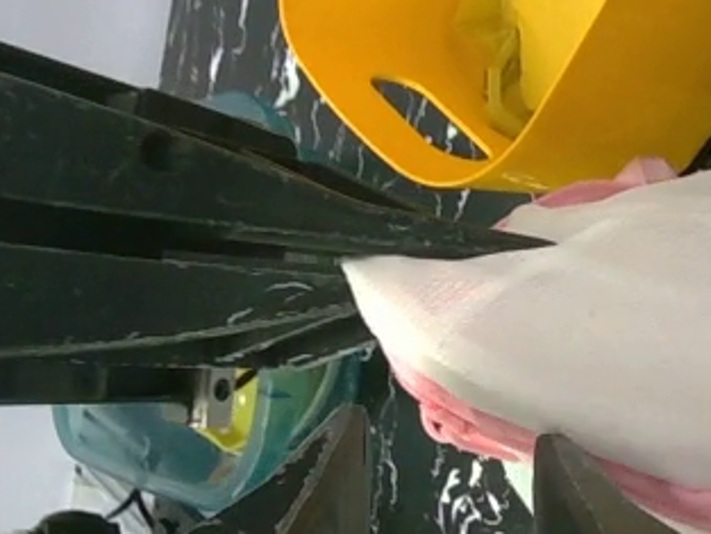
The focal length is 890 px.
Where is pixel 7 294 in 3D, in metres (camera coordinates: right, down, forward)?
(-0.060, 0.005, 0.163)

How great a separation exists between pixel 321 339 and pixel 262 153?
46mm

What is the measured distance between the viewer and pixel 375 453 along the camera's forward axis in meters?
0.538

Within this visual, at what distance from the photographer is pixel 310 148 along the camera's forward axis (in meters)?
0.629

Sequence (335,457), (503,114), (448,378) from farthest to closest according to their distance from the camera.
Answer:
(503,114) > (448,378) > (335,457)

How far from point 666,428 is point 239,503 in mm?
79

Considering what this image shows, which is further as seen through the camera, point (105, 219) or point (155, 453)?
point (155, 453)

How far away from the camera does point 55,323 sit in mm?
166

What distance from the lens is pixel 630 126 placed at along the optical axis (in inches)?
12.60

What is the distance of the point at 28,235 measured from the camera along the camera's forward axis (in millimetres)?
171

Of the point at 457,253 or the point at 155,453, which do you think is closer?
the point at 457,253

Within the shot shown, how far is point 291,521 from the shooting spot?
97 millimetres

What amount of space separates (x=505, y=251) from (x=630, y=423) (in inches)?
1.75

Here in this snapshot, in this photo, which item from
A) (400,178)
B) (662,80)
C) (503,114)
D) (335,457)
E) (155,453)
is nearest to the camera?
(335,457)

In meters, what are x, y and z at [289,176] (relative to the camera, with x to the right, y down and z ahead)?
(-0.012, -0.018, 0.179)

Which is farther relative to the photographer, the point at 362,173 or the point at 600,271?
the point at 362,173

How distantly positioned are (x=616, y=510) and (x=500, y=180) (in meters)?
0.229

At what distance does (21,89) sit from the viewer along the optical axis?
6.45 inches

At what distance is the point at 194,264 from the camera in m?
0.174

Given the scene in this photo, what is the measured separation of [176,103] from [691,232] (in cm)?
11.2

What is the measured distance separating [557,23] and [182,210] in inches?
11.07

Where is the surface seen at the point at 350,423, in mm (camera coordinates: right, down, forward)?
(0, 24, 138)

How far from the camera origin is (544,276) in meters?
0.165
